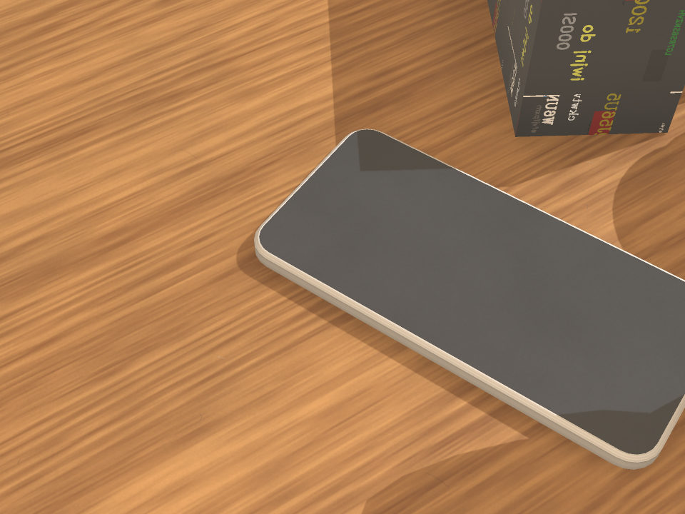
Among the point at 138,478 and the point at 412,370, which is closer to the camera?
the point at 138,478

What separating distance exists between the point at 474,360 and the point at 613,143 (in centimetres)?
12.7

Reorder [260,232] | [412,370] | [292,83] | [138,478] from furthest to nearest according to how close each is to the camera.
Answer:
1. [292,83]
2. [260,232]
3. [412,370]
4. [138,478]

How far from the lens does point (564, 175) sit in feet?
1.326

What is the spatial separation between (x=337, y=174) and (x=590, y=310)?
10.8cm

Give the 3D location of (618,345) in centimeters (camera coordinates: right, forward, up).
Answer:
(9.4, 34.6, -3.0)

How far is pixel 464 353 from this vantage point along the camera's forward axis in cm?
34.4

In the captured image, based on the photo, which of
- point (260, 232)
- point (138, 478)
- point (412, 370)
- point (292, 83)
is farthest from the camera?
point (292, 83)

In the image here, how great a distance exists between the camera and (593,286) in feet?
1.184

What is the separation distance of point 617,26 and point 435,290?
0.118 m

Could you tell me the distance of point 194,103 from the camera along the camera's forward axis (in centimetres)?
42.8

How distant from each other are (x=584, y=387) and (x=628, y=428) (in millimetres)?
19

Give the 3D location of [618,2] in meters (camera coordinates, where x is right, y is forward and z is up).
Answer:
(0.098, 0.364, 0.090)

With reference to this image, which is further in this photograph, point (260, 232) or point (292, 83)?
point (292, 83)

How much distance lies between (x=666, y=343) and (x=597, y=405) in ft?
0.119

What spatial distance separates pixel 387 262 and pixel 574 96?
10.4 centimetres

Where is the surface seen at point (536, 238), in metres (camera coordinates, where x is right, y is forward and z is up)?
(0.071, 0.374, 0.007)

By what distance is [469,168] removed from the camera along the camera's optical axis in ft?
1.333

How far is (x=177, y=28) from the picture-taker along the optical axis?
17.99 inches

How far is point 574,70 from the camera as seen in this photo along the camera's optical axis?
0.388m

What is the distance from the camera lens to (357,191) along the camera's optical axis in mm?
387

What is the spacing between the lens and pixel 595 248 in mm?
371

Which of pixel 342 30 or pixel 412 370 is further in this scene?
pixel 342 30
